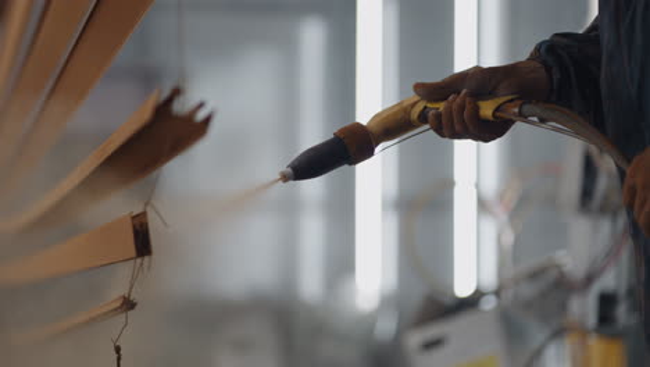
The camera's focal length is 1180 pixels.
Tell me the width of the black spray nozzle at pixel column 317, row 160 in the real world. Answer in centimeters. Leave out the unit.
4.0
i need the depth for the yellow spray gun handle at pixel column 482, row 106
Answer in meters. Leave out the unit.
1.673
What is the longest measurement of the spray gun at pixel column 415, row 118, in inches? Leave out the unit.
17.0
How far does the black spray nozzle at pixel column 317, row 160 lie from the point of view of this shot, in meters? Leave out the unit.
1.622
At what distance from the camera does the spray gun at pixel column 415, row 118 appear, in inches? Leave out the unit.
68.4
